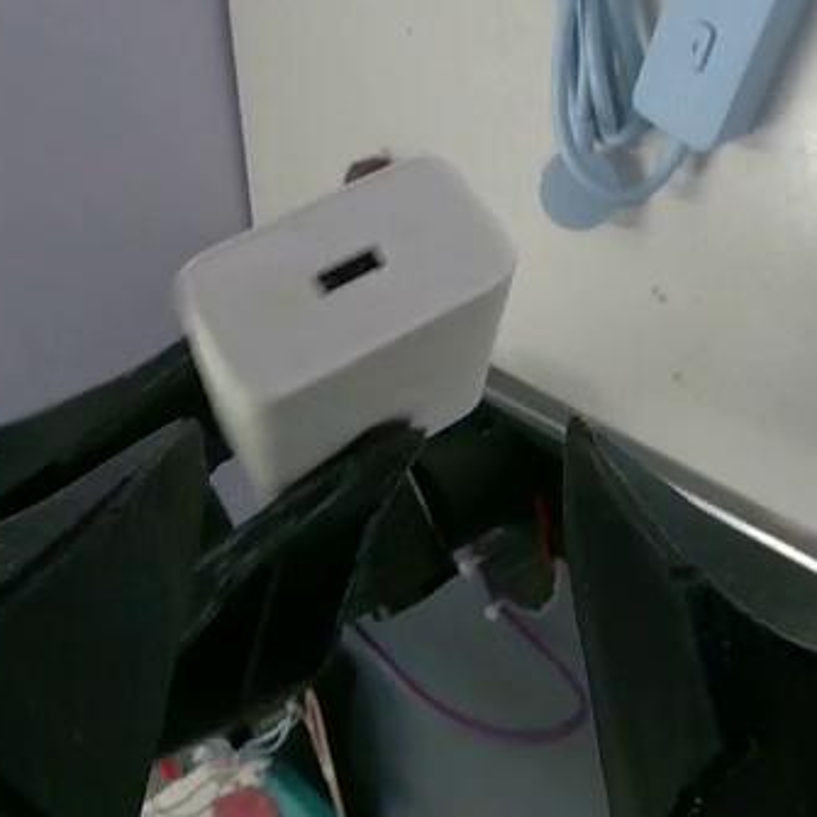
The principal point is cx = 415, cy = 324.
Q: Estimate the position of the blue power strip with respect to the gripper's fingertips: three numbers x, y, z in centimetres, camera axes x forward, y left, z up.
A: 19.7, -12.1, 13.2
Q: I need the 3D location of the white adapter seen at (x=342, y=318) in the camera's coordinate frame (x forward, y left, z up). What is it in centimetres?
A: 16.0, 1.2, 0.1
